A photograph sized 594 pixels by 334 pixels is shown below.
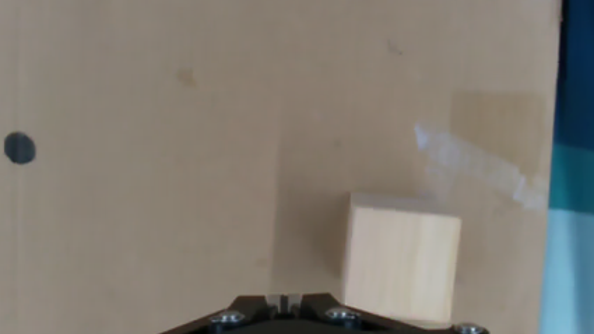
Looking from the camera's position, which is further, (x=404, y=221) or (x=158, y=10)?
(x=158, y=10)

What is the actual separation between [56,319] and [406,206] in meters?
0.25

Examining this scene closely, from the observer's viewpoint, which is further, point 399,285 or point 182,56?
point 182,56

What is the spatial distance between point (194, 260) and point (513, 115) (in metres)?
0.23

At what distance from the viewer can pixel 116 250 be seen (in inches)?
16.95

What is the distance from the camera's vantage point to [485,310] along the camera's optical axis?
0.42 meters

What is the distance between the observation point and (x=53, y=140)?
0.42 meters

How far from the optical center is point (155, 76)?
0.42m

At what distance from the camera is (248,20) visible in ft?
1.35

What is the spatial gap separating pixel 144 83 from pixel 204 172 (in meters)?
0.07

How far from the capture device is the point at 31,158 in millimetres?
426

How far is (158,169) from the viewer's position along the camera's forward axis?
16.65 inches

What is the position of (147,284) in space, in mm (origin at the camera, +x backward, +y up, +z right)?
(-432, -80, -102)

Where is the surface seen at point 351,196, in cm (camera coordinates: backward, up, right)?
(-40.8, -1.9, 3.5)

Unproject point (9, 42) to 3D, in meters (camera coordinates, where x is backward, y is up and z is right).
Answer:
(-0.420, 0.083, -0.193)

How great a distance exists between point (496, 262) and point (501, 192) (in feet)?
0.15

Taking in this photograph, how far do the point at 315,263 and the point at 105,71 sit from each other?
0.19 metres

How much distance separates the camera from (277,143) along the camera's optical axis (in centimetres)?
41.7

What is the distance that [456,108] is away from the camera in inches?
16.14

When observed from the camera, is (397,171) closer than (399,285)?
No

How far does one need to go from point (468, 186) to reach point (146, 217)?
0.21 meters
